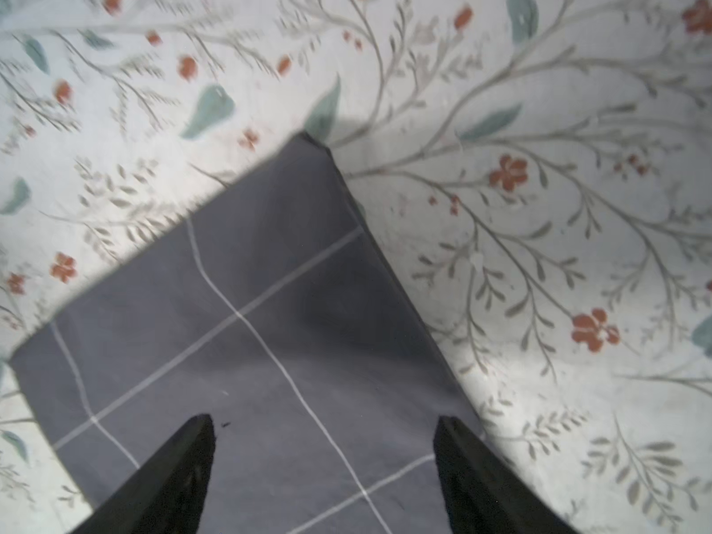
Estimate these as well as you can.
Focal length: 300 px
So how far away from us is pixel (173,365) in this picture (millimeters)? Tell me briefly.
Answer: Approximately 161 millimeters.
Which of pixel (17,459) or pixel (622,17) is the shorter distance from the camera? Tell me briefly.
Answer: pixel (622,17)
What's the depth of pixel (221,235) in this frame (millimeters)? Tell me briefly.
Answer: 155 millimeters, roughly.
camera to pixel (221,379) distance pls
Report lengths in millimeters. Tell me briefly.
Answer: 160 millimeters or so.
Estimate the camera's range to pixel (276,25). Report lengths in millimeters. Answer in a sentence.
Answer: The depth is 146 millimeters.
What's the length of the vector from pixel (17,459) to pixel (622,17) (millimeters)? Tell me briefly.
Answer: Best guess: 394 millimeters.
